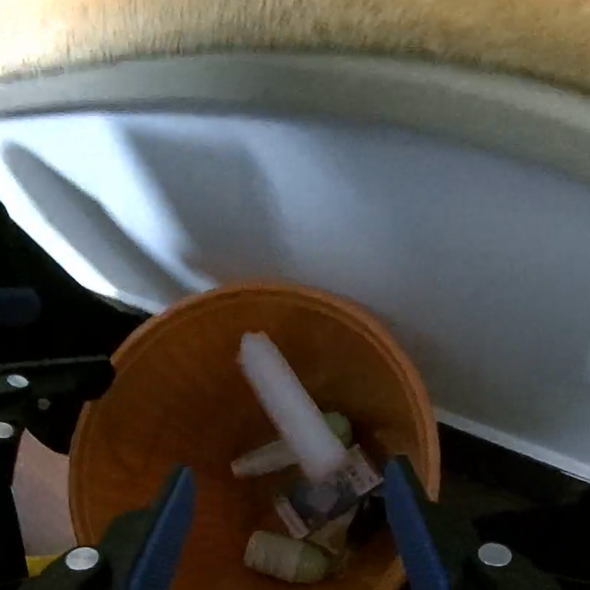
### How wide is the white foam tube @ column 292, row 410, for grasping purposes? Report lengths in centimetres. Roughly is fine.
about 3 cm

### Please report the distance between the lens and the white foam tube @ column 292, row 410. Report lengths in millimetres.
about 299 mm

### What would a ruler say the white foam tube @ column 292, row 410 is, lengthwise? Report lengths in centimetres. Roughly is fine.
about 12 cm

